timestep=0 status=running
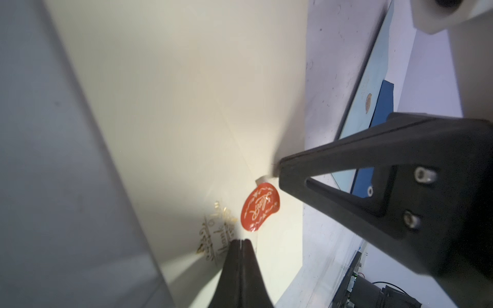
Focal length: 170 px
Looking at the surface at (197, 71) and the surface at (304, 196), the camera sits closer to the surface at (197, 71).
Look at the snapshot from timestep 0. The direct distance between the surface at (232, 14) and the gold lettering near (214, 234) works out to 3.6 inches.
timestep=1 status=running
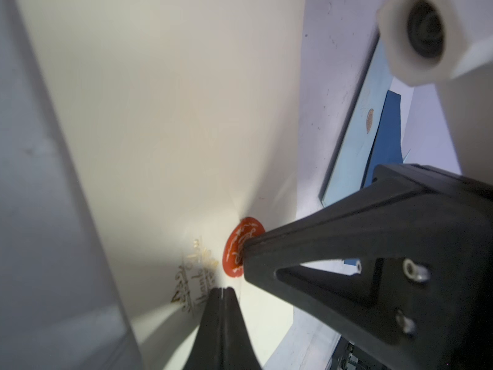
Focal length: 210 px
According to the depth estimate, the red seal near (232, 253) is 4.1 inches from the camera.
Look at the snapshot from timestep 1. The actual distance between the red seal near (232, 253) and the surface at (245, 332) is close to 1.5 inches.
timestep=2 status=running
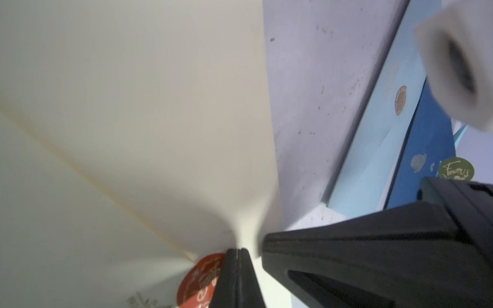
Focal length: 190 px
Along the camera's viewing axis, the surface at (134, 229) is 2.6 inches out.
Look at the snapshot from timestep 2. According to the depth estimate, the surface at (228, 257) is 3.4 inches from the camera.
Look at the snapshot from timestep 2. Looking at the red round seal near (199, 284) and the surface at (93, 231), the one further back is the red round seal near (199, 284).
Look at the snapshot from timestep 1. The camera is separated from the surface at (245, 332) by 2.8 inches.
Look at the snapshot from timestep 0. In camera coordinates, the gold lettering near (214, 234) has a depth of 3.4 inches.
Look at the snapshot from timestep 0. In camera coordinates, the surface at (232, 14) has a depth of 2.6 inches.
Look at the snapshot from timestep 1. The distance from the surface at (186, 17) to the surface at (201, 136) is 1.3 inches.
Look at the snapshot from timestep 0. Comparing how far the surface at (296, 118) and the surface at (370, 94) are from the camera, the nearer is the surface at (296, 118).
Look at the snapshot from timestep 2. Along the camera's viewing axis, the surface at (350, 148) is 5.8 inches out.
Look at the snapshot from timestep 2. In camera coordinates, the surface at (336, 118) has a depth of 5.1 inches.
